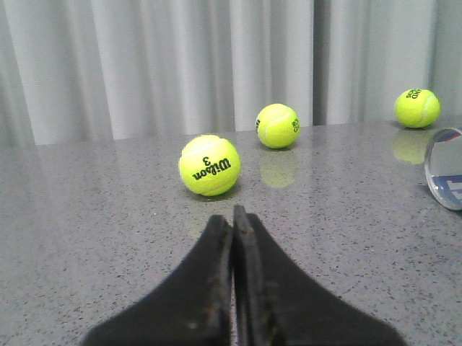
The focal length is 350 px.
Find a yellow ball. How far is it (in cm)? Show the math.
Pixel: (209, 163)
Endpoints: (178, 165), (240, 165)
Size in the image = 240 - 178 = 62 px
Real size ≈ 6.7 cm
Distance = focal length · real size / size in the image = 350 · 6.7 / 62 = 37.8 cm
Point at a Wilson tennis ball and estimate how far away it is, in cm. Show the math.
Pixel: (417, 104)
Endpoints: (417, 89), (417, 127)
Size in the image = 127 - 89 = 38 px
Real size ≈ 6.4 cm
Distance = focal length · real size / size in the image = 350 · 6.4 / 38 = 58.9 cm
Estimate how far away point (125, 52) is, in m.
0.633
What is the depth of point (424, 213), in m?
0.335
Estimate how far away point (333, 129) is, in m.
0.640
